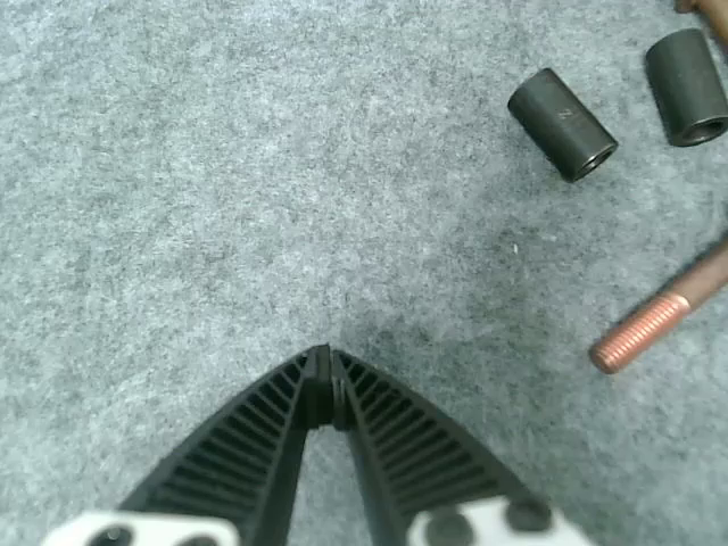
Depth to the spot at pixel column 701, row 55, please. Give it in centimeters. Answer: 16.6
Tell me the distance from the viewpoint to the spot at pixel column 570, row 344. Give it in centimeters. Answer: 15.7
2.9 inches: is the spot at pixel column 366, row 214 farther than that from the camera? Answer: yes
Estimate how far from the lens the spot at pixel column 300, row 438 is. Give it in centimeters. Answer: 10.6
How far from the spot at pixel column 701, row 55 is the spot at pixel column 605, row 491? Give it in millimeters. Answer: 140
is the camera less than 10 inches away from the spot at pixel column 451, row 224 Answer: yes
